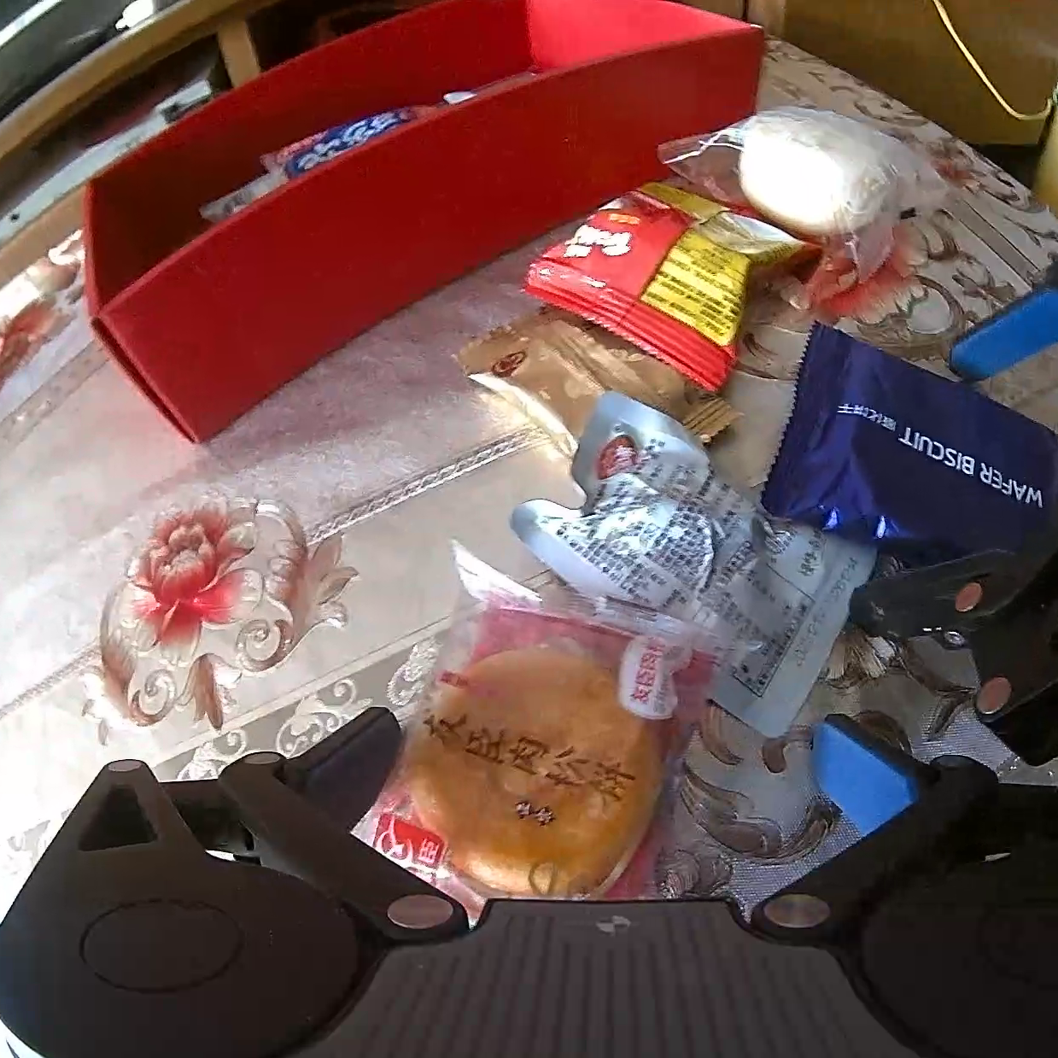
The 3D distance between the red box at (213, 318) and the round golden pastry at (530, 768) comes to 16.6 cm.
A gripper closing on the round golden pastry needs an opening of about 5.2 cm.
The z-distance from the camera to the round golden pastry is 12.5 cm.
